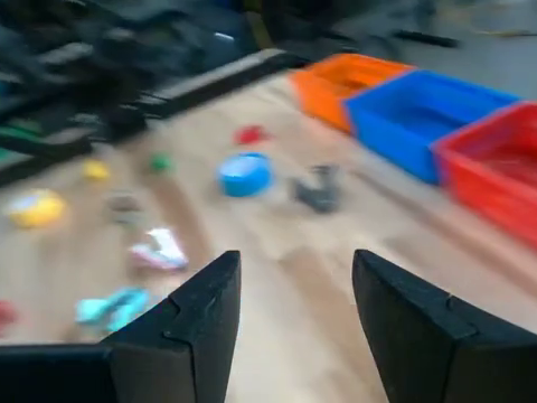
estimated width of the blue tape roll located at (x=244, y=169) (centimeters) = 6.4
